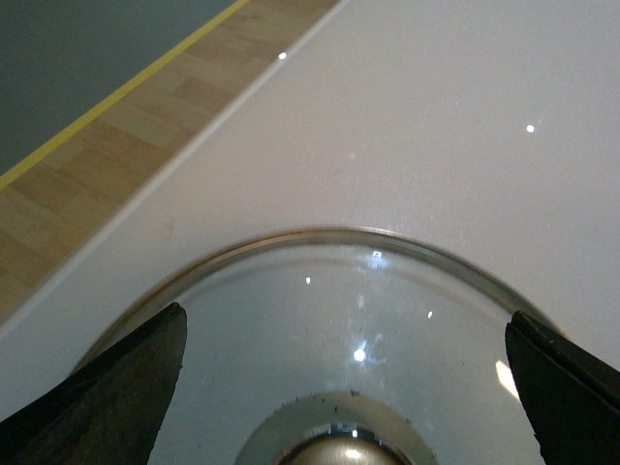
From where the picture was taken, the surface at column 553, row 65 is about 306 mm away.
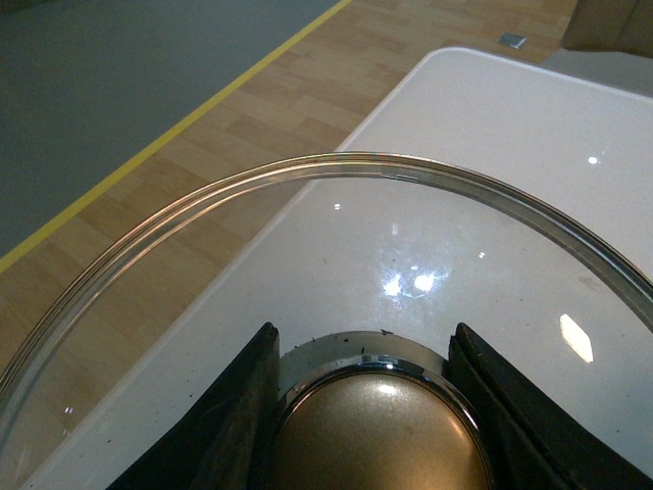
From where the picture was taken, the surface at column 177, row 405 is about 302 mm away.
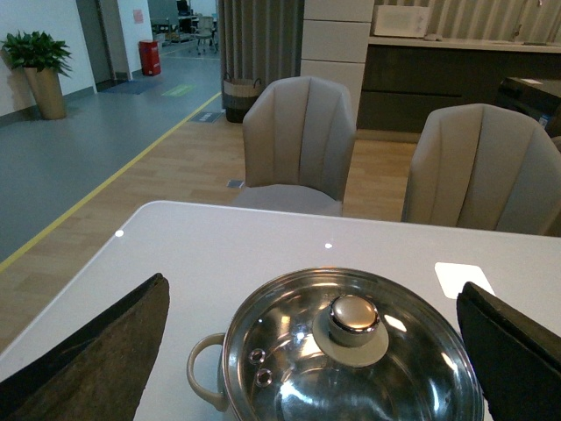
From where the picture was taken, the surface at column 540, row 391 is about 73 mm away.
